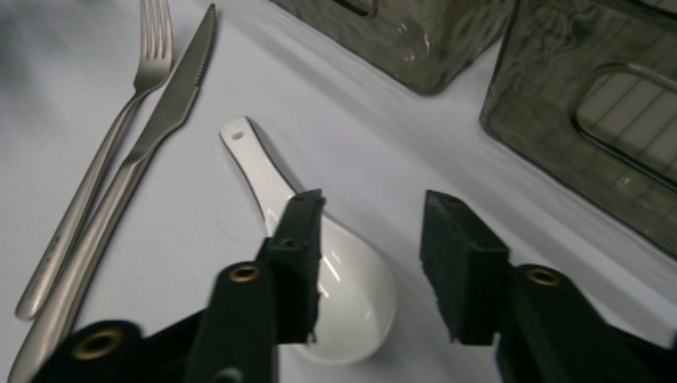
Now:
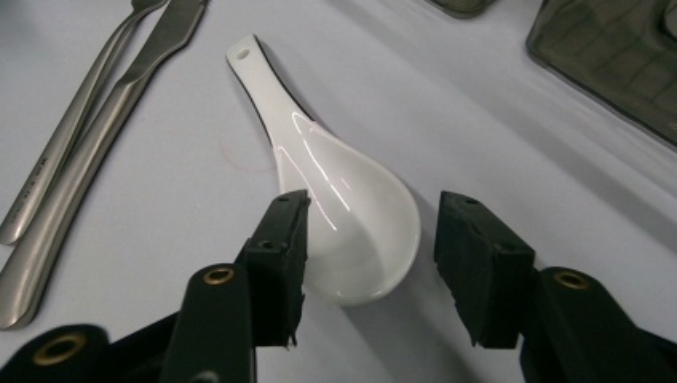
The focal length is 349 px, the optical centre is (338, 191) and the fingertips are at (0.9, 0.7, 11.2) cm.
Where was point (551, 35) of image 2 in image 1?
[499, 114]
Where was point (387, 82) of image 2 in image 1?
[361, 156]
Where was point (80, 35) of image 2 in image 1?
[88, 116]
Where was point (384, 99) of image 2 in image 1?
[359, 173]
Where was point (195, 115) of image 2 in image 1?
[193, 190]
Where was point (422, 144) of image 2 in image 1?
[393, 214]
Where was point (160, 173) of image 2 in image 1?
[163, 246]
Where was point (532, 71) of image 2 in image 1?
[486, 143]
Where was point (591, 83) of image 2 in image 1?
[535, 155]
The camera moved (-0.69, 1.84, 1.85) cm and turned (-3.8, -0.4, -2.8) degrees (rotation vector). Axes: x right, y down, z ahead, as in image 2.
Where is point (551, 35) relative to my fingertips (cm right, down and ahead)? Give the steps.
Match in image 1: (499, 114)
Lens distortion: small
Corrected for the turn = (499, 114) rotated by (3.8, 0.4, 2.8) degrees = (509, 97)
Parallax in y = 97 - 35 = 62 px
Pixels from centre = 97 - 191 = -94 px
Depth = (focal length * move down - pixels from centre * move ahead) / parallax = (349 * 1.84 - (-94) * 1.85) / 62 = (642.16 - (-173.9)) / 62 = 816.06 / 62 = 13.2 cm
Right of the camera ~ 8.2 cm
Down from the camera ~ -6.0 cm
From the fingertips = (right, down, depth) - fingertips = (8.2, -6.0, 13.2) - (0.9, 0.7, 11.2) = (7.3, -6.7, 2.0) cm
Would the fingertips close on that exact spot? no
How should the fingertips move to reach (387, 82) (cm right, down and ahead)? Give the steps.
Match in image 1: (361, 156)
Lens distortion: small
Corrected for the turn = (361, 156) rotated by (3.8, 0.4, 2.8) degrees = (366, 134)
Parallax in y = 134 - 82 = 52 px
Pixels from centre = 134 - 191 = -57 px
Depth = (focal length * move down - pixels from centre * move ahead) / parallax = (349 * 1.84 - (-57) * 1.85) / 52 = (642.16 - (-105.45)) / 52 = 747.61 / 52 = 14.4 cm
Right of the camera = (x - centre x) * depth / focal length = (387 - 338) * 14.4 / 349 = 2.0 cm
Down from the camera = (y - centre y) * depth / focal length = (82 - 191) * 14.4 / 349 = -4.5 cm
From the fingertips = (right, down, depth) - fingertips = (2.0, -4.5, 14.4) - (0.9, 0.7, 11.2) = (1.1, -5.2, 3.2) cm
Would the fingertips close on that exact spot? no
